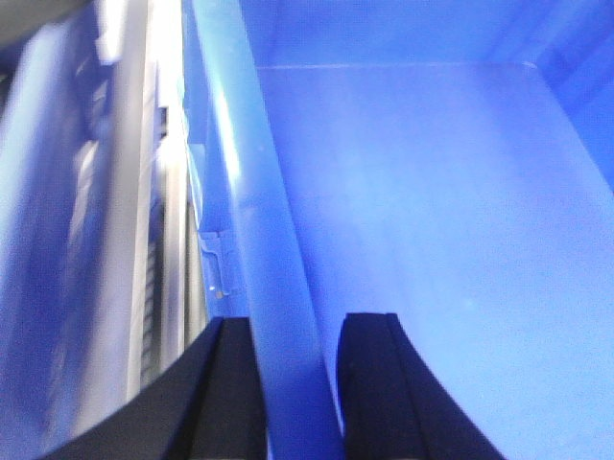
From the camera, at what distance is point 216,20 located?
6.29 inches

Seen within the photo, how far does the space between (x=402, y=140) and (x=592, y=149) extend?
0.509 feet

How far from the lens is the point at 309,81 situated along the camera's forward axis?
1.192 feet

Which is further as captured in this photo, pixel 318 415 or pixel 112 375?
pixel 112 375

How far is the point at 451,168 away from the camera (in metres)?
0.329

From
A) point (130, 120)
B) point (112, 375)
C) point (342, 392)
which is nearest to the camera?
point (342, 392)

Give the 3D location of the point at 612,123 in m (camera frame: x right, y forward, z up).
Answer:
(0.233, 0.351, 0.063)

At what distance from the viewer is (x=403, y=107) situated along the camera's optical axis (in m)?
0.346

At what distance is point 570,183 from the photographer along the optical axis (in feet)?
1.128

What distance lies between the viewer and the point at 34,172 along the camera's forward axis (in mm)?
228

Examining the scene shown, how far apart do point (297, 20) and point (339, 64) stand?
46 millimetres

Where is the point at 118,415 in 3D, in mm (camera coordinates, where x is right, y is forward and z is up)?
(-27, 72, -31)

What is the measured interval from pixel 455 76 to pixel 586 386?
234 millimetres

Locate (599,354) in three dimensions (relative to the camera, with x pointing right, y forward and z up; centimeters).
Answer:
(19.8, 31.1, -9.5)

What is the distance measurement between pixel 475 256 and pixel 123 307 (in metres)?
0.255

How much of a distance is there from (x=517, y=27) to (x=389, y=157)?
177 mm

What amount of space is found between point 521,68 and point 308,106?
0.576ft

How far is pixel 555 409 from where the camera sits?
285mm

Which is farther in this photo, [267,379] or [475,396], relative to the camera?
[475,396]

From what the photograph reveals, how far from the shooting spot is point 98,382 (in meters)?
0.329

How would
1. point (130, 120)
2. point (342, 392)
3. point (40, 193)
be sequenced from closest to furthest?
point (342, 392)
point (40, 193)
point (130, 120)

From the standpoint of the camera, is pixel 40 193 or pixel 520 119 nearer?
pixel 40 193

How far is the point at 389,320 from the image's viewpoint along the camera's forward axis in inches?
3.96
